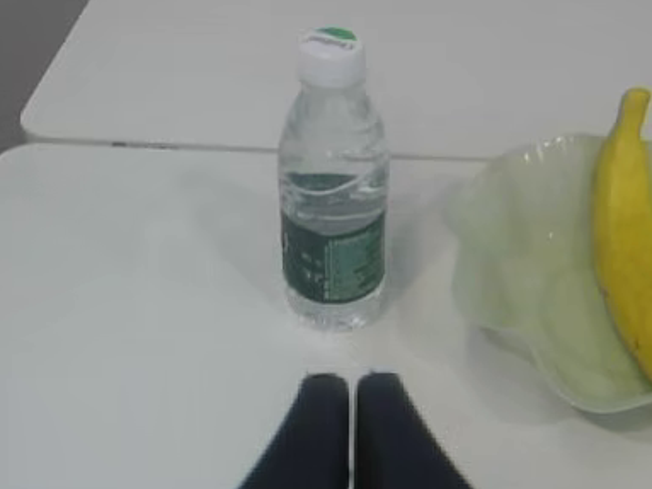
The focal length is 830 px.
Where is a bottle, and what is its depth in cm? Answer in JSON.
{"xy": [336, 198], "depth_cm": 41.2}
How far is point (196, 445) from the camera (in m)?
0.42
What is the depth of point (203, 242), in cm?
53.4
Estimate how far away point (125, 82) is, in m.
0.68
